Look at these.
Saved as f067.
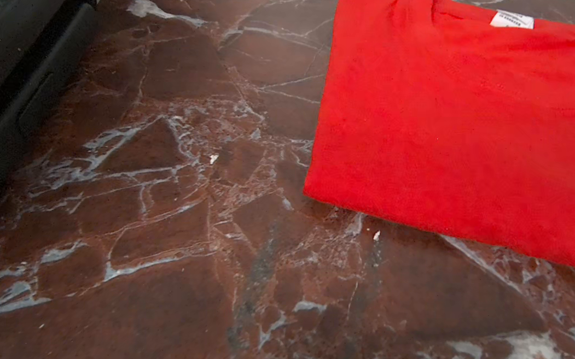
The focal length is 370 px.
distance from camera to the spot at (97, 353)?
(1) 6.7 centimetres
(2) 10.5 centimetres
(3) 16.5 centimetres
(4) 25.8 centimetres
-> (3)
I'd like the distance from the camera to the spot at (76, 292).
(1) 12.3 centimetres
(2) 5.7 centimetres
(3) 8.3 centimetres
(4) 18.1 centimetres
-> (4)
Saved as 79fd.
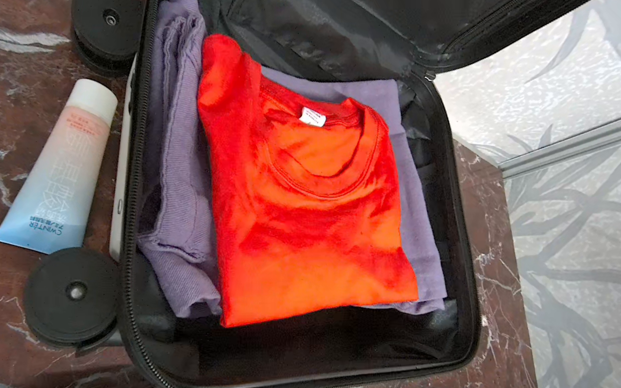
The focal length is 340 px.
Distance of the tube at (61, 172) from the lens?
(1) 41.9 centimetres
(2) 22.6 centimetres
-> (2)
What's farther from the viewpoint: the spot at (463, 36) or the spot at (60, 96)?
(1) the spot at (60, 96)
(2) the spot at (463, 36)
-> (2)
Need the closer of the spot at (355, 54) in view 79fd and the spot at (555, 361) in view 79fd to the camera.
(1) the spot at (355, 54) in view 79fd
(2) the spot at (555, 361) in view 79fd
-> (1)
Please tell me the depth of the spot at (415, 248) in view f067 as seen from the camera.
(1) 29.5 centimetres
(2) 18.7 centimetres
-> (2)
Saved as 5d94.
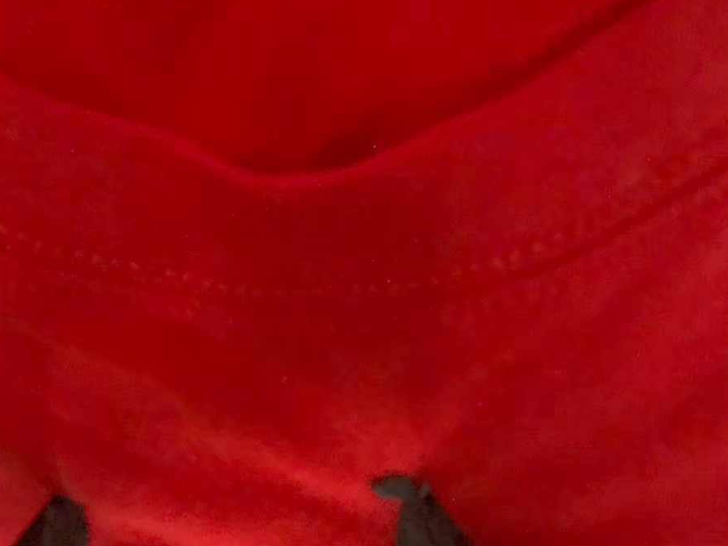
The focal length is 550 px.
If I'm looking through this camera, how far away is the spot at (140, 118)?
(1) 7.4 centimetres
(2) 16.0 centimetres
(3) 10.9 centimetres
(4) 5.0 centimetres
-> (1)
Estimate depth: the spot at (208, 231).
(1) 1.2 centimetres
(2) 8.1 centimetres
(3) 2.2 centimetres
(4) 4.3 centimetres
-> (2)
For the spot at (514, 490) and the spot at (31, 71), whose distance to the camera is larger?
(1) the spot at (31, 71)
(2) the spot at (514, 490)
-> (2)
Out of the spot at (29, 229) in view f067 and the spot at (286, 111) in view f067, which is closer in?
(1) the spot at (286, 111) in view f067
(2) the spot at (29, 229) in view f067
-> (2)
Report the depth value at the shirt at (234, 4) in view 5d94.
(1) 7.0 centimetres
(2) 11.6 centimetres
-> (1)
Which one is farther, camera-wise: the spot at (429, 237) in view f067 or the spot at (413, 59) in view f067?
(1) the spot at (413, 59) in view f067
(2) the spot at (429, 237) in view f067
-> (1)
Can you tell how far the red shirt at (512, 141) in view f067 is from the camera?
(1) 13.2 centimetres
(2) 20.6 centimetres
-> (2)
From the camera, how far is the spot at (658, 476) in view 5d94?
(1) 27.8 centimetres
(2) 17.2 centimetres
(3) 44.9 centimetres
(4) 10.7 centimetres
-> (4)
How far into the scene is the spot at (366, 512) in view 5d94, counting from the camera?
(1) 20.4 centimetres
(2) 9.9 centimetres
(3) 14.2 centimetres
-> (2)
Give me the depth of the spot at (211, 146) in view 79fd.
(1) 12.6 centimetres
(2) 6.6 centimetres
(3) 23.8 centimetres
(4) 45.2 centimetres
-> (3)
